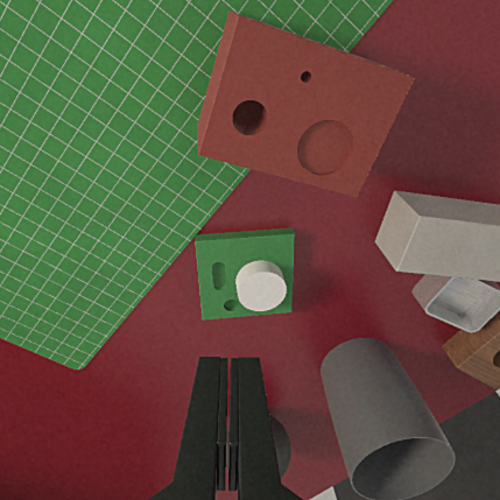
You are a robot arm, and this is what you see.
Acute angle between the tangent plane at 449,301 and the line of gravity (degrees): 90
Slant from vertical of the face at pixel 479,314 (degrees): 0
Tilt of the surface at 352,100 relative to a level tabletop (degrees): 0
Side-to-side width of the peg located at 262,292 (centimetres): 3.9
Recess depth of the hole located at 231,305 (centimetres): 0.5
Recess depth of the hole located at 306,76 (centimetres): 0.8
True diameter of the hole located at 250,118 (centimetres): 1.9
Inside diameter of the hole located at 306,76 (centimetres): 0.6
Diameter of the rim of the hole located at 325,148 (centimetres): 3.3
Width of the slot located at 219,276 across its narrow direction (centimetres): 1.0
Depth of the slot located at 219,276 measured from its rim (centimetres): 0.4
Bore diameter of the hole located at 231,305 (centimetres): 1.3
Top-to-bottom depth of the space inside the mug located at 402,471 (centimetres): 10.2
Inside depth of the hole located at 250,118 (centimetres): 2.0
